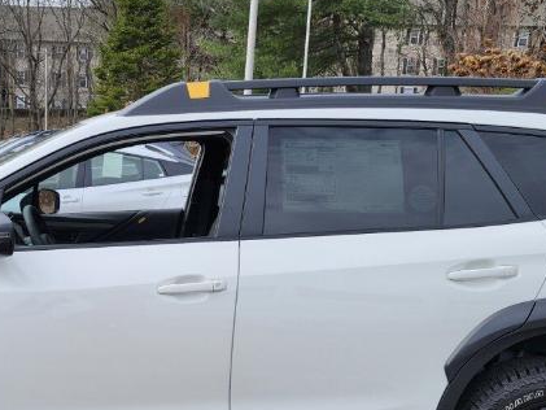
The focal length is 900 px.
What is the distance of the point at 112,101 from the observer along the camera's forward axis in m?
36.3

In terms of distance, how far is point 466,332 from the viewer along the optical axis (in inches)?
139

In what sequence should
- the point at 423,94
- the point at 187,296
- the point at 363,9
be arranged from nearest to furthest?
the point at 187,296 → the point at 423,94 → the point at 363,9

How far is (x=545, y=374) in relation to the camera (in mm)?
3600

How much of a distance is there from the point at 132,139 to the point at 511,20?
3427 cm

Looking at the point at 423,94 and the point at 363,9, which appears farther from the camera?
the point at 363,9

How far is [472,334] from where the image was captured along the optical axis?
11.6 feet

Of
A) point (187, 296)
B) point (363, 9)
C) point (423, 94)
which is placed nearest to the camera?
point (187, 296)

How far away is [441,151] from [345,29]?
127 feet

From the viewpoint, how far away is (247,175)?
3.60 meters

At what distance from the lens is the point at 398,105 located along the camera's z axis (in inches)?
148

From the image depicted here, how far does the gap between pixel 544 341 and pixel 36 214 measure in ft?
7.96

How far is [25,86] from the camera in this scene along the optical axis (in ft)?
205

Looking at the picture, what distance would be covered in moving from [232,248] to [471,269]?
0.92m

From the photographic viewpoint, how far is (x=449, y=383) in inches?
139

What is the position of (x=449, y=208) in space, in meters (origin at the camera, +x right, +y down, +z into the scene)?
(0.68, 0.02, 3.65)

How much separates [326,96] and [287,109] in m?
0.19

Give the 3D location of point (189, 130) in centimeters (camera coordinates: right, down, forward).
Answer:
(-33, -29, 362)

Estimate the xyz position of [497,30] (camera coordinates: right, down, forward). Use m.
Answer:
(8.24, -6.37, 35.68)

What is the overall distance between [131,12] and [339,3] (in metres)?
8.99

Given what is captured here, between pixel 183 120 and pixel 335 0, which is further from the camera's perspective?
pixel 335 0

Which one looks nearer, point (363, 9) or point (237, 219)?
point (237, 219)

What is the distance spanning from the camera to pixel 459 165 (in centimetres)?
372
